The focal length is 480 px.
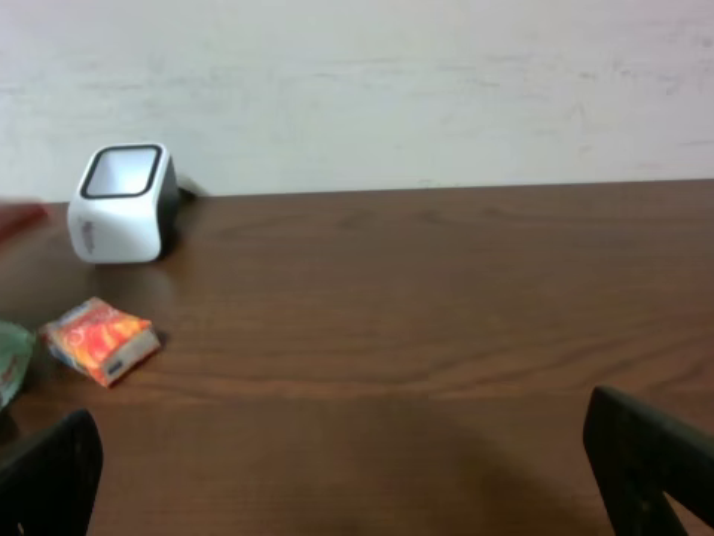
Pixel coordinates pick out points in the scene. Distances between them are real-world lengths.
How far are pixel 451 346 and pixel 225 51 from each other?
1.305 ft

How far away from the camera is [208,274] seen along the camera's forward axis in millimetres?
450

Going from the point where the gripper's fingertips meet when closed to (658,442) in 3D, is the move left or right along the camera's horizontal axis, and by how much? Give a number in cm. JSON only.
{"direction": "right", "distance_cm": 5.2}

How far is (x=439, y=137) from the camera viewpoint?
581 mm

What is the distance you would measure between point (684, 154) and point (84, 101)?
720 millimetres

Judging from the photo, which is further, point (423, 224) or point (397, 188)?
point (397, 188)

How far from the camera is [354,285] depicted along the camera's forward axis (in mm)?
432

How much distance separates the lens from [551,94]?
56.0cm

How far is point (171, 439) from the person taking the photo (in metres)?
0.290

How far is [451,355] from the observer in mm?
355

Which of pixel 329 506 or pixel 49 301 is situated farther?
pixel 49 301

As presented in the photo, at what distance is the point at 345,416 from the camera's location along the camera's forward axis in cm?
30.8

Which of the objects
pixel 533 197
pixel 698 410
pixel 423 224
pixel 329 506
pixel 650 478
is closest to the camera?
pixel 650 478

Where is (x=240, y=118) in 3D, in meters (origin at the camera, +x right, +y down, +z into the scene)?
(-0.137, -0.176, 0.559)

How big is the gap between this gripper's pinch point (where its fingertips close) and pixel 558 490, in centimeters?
22.0

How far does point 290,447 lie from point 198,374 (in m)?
0.096

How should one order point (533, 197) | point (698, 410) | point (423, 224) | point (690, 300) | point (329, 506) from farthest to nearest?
point (533, 197) → point (423, 224) → point (690, 300) → point (698, 410) → point (329, 506)

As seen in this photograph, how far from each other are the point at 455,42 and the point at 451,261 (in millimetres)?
246

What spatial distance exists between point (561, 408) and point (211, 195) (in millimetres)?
469

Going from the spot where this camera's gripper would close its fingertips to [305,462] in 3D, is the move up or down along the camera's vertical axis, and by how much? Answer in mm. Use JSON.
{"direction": "down", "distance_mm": 78}

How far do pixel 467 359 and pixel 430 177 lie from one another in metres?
0.313

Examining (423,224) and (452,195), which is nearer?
(423,224)

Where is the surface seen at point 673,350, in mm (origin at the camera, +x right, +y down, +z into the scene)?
(226, 59, 357)

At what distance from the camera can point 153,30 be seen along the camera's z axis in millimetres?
505

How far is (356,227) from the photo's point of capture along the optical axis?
20.85 inches

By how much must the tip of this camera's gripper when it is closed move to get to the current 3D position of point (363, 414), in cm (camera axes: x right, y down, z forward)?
(1.0, 5.9, 21.3)

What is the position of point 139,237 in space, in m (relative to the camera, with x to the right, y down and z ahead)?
(-0.211, -0.029, 0.454)
